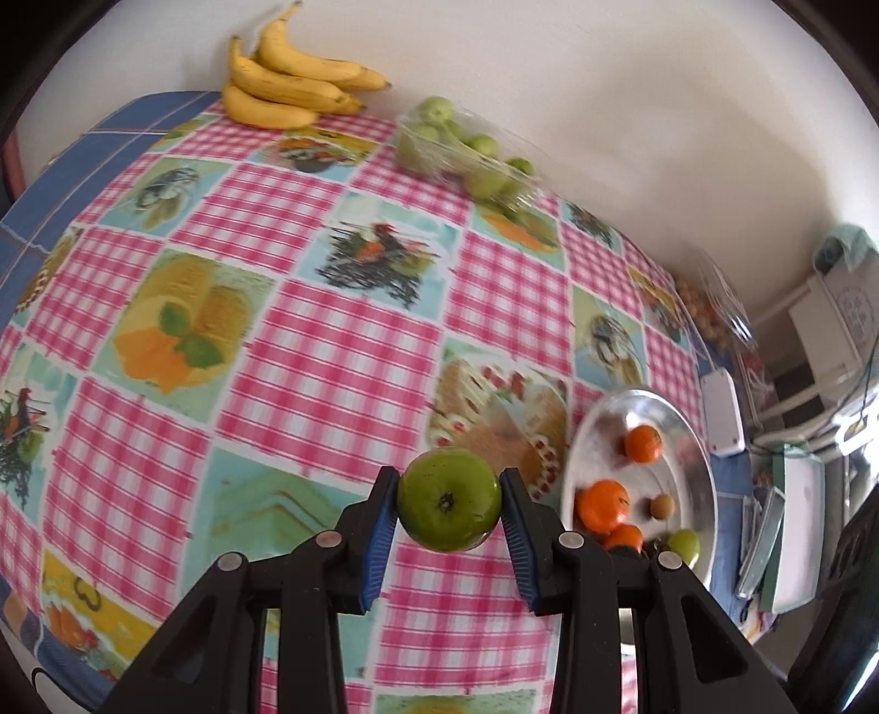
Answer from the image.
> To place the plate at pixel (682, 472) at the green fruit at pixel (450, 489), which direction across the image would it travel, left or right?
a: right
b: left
b: left
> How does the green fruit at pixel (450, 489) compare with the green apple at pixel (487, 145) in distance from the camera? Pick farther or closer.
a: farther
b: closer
b: closer
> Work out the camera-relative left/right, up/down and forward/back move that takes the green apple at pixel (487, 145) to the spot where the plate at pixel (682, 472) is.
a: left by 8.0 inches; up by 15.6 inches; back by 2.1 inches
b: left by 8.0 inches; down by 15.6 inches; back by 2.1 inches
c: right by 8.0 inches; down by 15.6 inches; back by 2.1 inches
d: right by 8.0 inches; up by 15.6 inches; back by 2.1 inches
c: right by 8.0 inches; down by 15.6 inches; back by 2.1 inches
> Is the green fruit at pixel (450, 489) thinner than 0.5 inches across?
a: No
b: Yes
a: No
